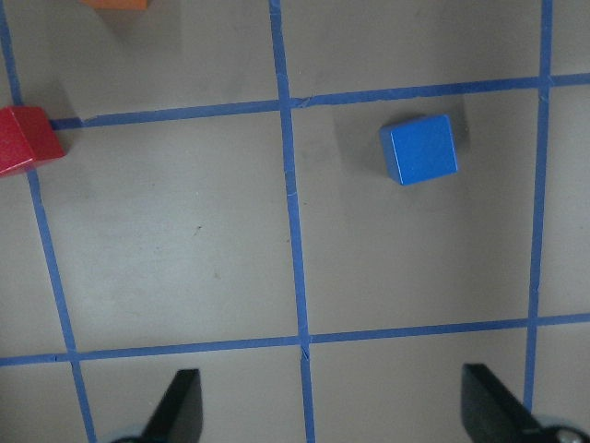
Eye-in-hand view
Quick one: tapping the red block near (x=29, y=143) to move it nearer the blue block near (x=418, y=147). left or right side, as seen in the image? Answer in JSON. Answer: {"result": "left"}
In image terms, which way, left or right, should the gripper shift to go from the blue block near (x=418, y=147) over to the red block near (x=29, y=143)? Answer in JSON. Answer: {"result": "left"}
